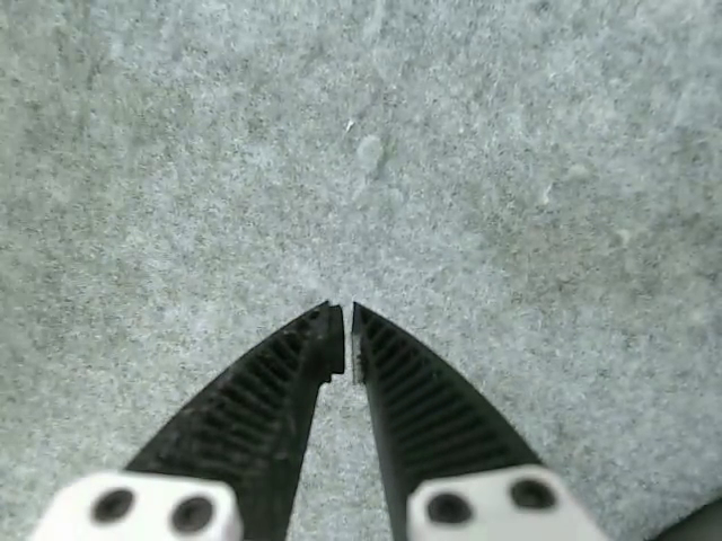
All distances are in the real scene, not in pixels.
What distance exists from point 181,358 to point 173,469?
12.5 cm

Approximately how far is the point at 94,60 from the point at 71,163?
37 millimetres

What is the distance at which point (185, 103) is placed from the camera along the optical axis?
0.574 ft

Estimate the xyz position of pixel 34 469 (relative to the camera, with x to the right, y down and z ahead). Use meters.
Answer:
(-0.137, 0.088, 0.219)

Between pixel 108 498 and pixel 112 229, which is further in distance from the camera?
pixel 112 229

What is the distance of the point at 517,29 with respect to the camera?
162 mm

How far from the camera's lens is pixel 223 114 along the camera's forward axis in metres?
0.175

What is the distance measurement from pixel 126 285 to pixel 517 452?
0.519 ft

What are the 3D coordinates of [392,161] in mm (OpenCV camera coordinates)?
(13, -35, 175)

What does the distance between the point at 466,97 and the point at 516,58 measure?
0.019m

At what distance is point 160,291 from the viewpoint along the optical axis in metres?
0.194

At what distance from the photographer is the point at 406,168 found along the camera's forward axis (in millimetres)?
176

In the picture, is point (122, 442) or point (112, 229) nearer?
point (112, 229)

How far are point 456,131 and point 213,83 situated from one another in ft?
0.272

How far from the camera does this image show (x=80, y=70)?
0.574 feet

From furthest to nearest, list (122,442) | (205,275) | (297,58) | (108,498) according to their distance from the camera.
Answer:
(122,442) → (205,275) → (297,58) → (108,498)

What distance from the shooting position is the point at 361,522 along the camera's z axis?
216 millimetres

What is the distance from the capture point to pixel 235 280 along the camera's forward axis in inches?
7.49

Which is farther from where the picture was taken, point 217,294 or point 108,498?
point 217,294

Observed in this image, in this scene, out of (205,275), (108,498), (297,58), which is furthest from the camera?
(205,275)

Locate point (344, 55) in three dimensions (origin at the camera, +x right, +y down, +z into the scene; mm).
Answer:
(-3, -68, 168)

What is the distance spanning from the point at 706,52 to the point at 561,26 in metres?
0.047

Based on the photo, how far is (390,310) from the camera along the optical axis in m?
0.190
